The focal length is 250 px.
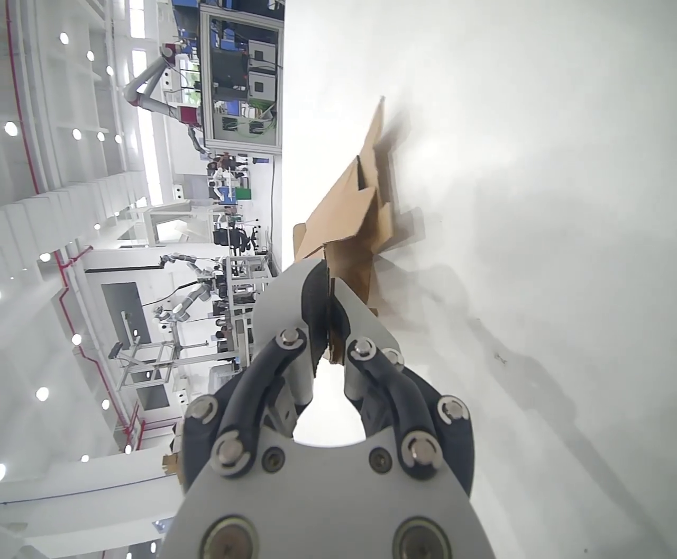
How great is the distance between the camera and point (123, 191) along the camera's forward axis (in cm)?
642.7

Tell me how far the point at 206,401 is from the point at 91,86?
29.266ft

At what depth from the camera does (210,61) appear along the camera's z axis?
2290 millimetres

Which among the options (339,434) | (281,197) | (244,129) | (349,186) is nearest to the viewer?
(349,186)

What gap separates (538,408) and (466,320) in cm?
4.2

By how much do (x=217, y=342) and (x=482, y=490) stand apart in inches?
204.99

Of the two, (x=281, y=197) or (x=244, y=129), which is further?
(x=281, y=197)

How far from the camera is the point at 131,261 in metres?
6.787

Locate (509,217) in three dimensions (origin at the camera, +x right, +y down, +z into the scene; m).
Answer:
(0.067, -0.025, 0.093)

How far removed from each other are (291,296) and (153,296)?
8382 mm

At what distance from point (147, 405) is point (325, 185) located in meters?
8.824

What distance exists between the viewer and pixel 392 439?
0.066m

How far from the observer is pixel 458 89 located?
108mm

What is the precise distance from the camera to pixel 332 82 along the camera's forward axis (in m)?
0.231

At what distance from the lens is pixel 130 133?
20.069ft

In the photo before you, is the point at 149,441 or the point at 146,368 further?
the point at 149,441

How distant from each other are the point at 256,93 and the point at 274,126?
0.347m

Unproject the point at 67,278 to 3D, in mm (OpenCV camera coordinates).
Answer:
(-6484, -123, 5835)

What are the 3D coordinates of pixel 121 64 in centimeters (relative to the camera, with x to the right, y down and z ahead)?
(-528.7, -551.8, 577.0)

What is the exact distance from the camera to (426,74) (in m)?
0.124

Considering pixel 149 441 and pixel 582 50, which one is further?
pixel 149 441

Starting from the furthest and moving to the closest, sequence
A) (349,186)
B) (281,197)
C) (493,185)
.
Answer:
1. (281,197)
2. (349,186)
3. (493,185)

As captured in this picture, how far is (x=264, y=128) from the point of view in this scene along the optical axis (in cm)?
270.8
